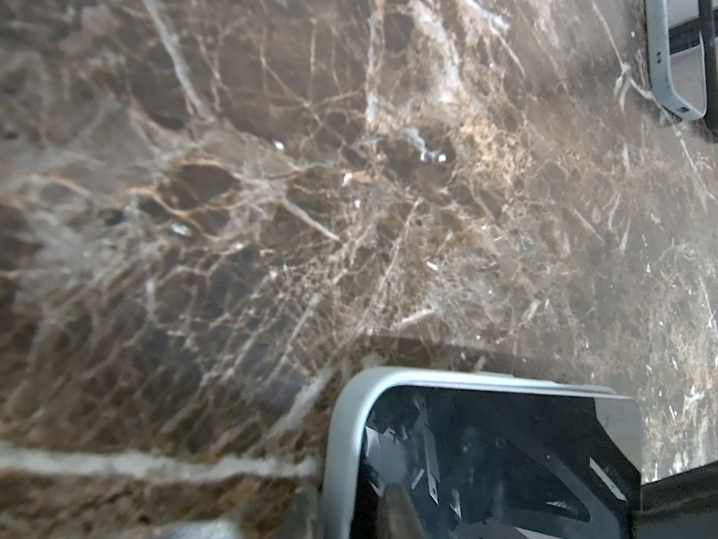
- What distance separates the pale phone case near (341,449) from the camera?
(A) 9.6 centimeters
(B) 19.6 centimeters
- A
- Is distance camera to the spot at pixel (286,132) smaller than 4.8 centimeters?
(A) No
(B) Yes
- A
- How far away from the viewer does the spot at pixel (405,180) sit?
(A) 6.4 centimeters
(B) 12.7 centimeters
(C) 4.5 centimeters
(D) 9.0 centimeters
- B
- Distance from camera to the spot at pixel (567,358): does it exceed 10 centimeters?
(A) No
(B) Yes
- B
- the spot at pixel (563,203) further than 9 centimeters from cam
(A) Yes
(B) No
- A
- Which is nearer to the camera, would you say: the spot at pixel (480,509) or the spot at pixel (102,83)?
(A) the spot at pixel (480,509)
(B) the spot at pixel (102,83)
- B
